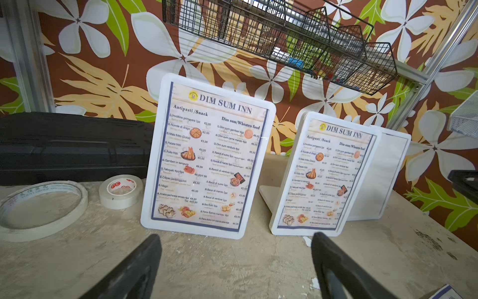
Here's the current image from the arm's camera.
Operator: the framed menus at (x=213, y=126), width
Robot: 16.8 cm
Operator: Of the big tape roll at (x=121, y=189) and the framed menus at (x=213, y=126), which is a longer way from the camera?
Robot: the big tape roll
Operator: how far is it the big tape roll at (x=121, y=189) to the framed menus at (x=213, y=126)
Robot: 21.0 cm
